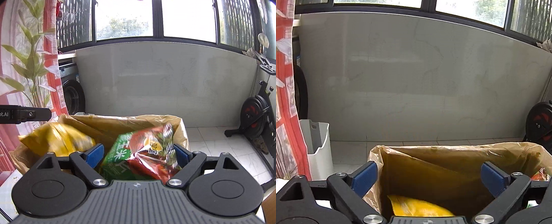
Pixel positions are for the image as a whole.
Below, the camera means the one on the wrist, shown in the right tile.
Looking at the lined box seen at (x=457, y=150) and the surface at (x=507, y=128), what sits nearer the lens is the lined box seen at (x=457, y=150).
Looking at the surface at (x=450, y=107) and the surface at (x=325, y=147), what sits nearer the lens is the surface at (x=325, y=147).
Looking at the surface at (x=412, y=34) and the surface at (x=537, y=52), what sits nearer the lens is the surface at (x=412, y=34).
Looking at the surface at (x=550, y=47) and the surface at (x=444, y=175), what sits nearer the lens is the surface at (x=444, y=175).
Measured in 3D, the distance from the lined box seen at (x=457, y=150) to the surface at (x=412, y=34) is 1.09 m.
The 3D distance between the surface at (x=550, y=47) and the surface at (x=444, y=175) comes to 1.88 m.
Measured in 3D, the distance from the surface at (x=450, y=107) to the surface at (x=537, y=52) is 0.99 m.
